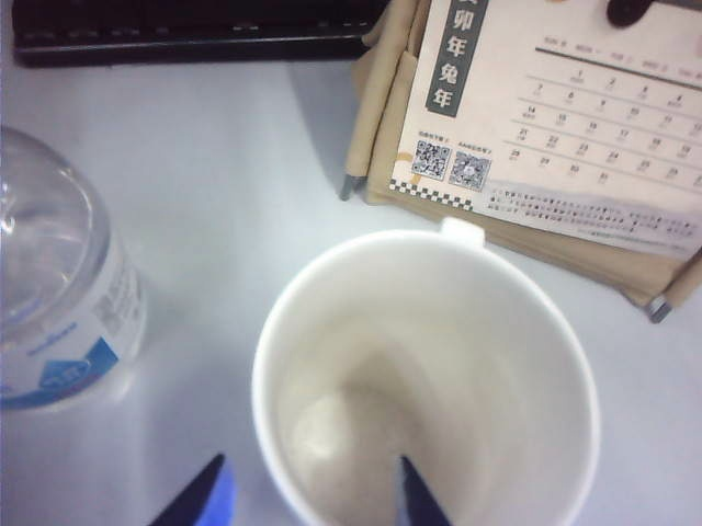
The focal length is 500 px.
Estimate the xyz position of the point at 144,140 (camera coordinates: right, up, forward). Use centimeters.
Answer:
(-12.5, 7.2, 29.0)

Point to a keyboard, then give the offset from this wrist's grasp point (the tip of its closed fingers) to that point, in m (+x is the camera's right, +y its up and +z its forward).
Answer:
(187,33), offset (-0.100, 0.183, 0.220)

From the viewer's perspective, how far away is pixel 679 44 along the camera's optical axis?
0.21m

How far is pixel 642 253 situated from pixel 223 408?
226 mm

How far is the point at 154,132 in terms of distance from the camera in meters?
0.29

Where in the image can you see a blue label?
(66, 374)

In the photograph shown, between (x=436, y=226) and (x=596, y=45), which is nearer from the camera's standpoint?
(x=596, y=45)

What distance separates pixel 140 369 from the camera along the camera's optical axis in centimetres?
22.6

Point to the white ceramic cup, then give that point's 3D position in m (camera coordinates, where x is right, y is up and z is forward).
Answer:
[440, 362], at (0.029, -0.036, 0.183)

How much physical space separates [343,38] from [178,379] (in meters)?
0.24

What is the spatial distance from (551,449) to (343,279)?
0.233 ft

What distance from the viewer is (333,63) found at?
348mm

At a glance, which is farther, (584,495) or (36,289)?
(36,289)

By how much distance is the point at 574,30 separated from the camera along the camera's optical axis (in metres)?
0.22

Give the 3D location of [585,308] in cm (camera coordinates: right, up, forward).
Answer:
(12.5, -2.5, 27.8)

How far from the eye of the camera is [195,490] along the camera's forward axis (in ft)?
0.27

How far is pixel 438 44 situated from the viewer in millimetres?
237

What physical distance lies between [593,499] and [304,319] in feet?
0.57

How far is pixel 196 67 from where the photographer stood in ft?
1.07
